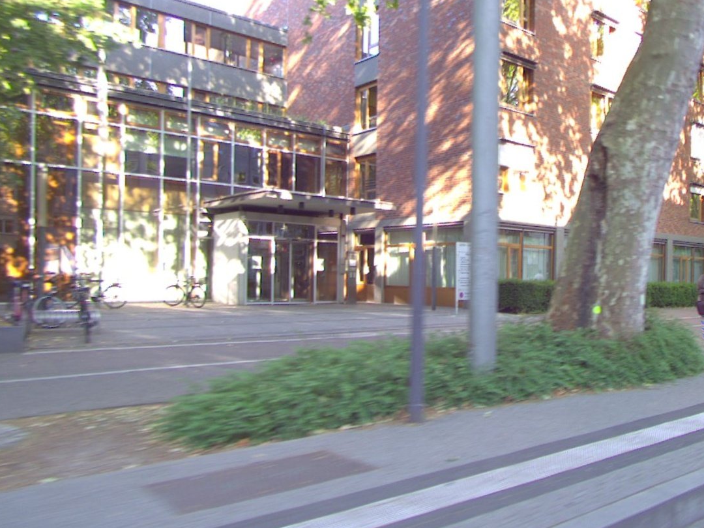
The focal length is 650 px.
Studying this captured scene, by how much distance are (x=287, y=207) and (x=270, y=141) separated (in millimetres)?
3674

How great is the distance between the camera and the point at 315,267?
2497 centimetres

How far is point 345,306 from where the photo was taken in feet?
74.5

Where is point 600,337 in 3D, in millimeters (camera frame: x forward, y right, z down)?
(7346, 2911, 827)

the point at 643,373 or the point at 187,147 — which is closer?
the point at 643,373

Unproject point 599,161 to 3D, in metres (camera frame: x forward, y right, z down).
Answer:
(7.87, 3.09, -1.23)

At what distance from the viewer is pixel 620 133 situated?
25.2 ft

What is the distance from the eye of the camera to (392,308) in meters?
21.8

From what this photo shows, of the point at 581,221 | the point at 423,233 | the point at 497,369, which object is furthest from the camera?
the point at 581,221

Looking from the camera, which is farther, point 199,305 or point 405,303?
point 405,303

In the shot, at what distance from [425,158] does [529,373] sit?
249 cm

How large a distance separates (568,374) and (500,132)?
8.20 ft

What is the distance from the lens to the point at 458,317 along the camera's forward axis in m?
18.6

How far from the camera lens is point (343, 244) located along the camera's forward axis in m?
28.7

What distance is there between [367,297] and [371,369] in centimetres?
2200

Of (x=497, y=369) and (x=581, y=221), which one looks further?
(x=581, y=221)

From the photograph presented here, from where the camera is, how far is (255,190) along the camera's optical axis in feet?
70.1

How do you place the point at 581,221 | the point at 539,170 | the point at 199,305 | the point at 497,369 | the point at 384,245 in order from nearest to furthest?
1. the point at 497,369
2. the point at 581,221
3. the point at 199,305
4. the point at 539,170
5. the point at 384,245

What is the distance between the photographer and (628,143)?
7577 millimetres

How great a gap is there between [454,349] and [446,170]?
1775 centimetres

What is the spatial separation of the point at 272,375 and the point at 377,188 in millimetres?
21303

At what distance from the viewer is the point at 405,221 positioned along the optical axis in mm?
25654

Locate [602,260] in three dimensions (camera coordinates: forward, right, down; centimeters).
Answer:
(774, 308, -5)
